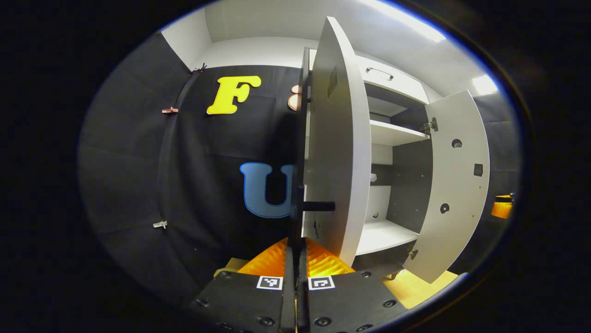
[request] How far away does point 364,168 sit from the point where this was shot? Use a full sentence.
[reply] The z-distance from the camera to point 364,168 is 96 mm.
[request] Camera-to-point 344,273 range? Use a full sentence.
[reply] The z-distance from the camera to point 344,273 is 67 mm.
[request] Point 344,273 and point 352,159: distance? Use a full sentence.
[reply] Point 344,273 and point 352,159 are 86 mm apart.
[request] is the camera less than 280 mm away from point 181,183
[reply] no
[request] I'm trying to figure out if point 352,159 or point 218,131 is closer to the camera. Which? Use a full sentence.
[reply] Of point 352,159 and point 218,131, nearest the camera position is point 352,159.
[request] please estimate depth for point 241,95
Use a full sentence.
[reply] From the look of it, point 241,95 is 706 mm from the camera.
